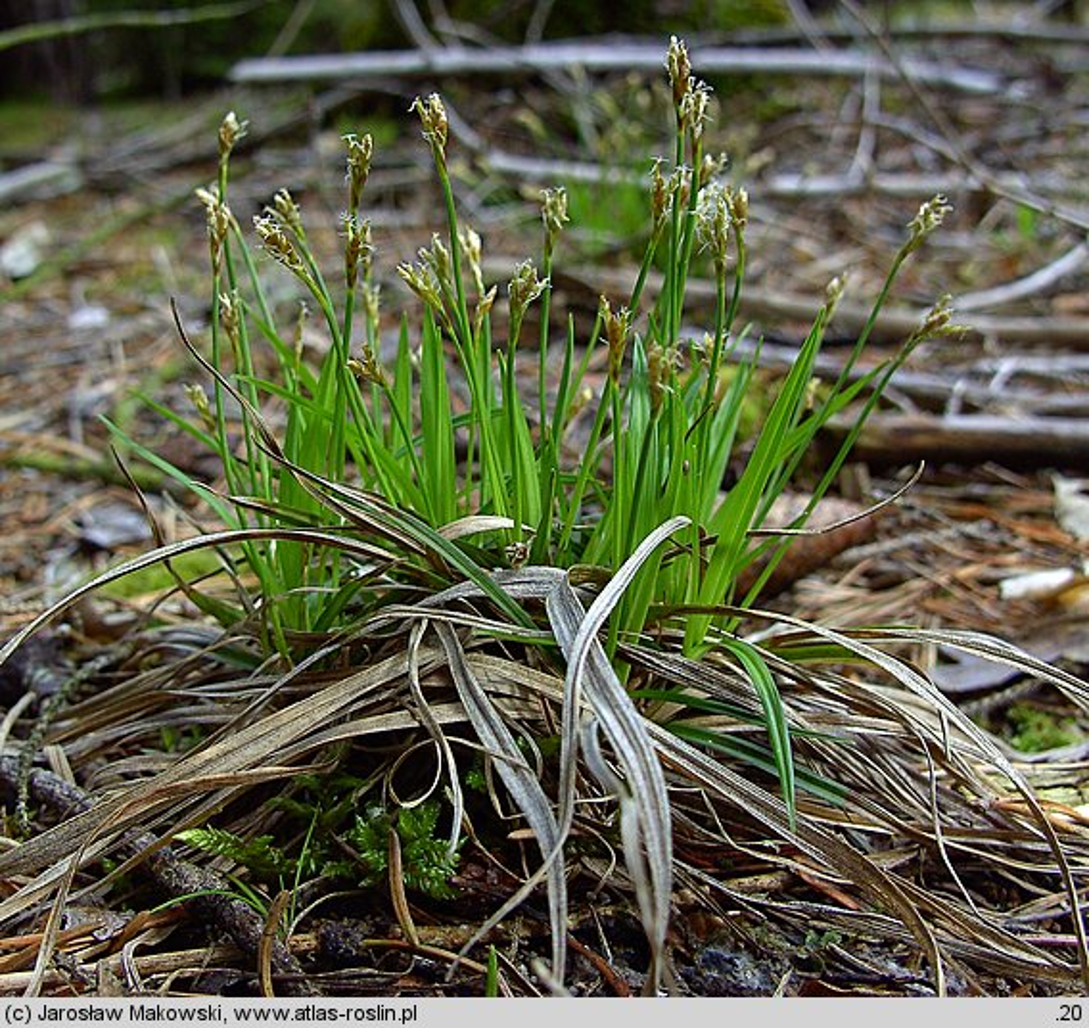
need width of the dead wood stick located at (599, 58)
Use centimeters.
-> 2.6 cm
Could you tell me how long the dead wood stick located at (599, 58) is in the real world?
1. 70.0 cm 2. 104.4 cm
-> 1
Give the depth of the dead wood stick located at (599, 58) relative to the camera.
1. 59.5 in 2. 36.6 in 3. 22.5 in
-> 1
